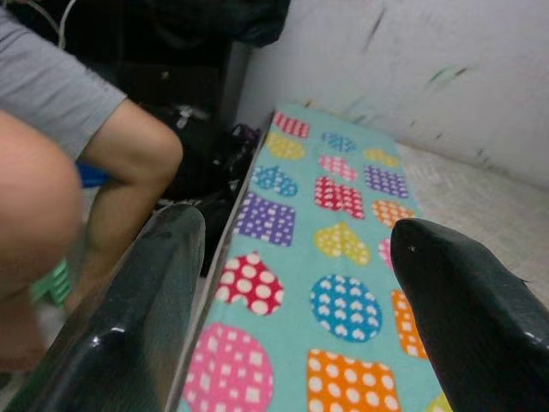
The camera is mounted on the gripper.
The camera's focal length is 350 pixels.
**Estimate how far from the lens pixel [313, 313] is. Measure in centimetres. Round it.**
I'd say 57 centimetres.

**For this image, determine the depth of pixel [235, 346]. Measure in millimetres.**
It's roughly 485 millimetres from the lens.

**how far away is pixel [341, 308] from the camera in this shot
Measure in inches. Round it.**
Approximately 24 inches.

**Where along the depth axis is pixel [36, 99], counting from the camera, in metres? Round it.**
0.56 metres, roughly.

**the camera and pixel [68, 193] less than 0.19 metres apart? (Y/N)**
N

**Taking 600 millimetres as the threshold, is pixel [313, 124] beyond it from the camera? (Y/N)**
Y

